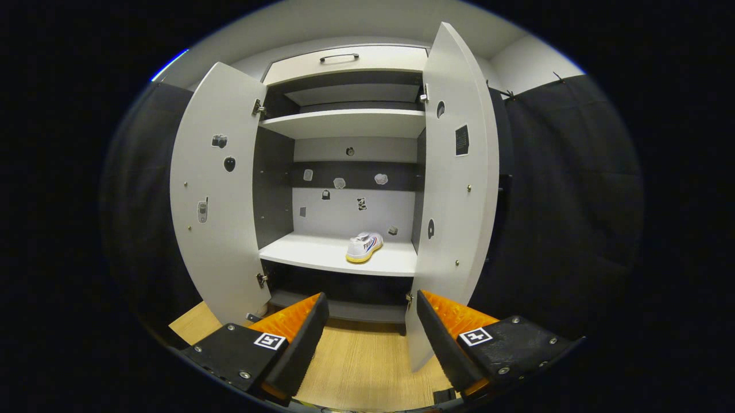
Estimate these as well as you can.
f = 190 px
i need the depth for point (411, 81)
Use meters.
It's roughly 0.417 metres from the lens.
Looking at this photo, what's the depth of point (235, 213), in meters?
Depth: 0.393 metres.
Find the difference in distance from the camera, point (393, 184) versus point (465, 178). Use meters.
Looks like 0.504 metres.
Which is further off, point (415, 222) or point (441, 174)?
Looks like point (415, 222).
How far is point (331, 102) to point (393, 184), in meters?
Approximately 0.478 metres.
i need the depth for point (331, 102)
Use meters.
Roughly 0.633 metres.
